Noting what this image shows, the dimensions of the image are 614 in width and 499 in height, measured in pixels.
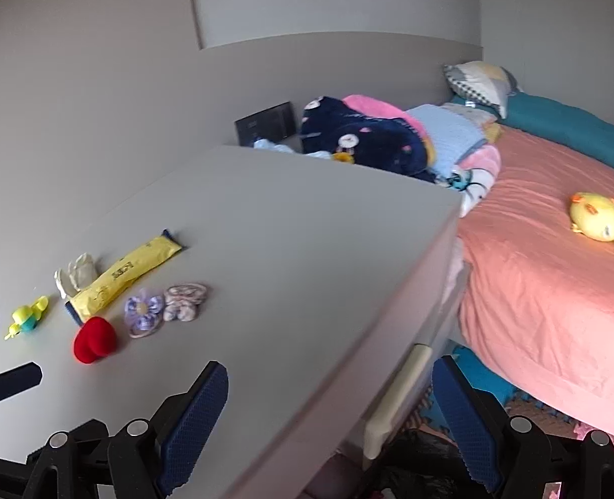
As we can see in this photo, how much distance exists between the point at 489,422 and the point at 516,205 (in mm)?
935

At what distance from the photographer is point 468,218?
2.438 ft

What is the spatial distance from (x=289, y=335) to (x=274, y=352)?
1.8 centimetres

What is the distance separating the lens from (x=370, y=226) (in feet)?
1.01

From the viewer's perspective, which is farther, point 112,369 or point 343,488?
point 343,488

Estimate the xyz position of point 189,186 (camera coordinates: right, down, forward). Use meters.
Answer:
(-0.191, -0.105, 0.469)

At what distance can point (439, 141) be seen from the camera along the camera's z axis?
79.6 cm

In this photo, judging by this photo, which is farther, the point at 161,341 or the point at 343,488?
the point at 343,488

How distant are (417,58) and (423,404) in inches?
54.83

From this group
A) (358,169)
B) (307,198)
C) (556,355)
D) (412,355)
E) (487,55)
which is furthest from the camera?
(487,55)

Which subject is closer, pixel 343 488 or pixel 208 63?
pixel 208 63

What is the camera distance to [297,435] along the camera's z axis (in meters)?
0.18

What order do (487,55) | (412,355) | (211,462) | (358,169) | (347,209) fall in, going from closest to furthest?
(211,462) < (347,209) < (358,169) < (412,355) < (487,55)

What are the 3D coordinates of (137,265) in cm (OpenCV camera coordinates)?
(-17.7, 1.3, 28.7)

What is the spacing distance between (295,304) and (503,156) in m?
1.23

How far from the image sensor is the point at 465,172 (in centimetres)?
78.3

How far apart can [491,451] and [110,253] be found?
1.437 feet

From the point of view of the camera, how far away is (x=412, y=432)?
1.895 ft

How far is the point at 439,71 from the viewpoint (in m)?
1.34

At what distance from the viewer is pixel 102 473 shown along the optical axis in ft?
0.19

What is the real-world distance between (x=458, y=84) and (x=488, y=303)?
1335 millimetres

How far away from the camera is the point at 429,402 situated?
2.704 feet

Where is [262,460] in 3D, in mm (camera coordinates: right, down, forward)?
(-29, 126, 153)
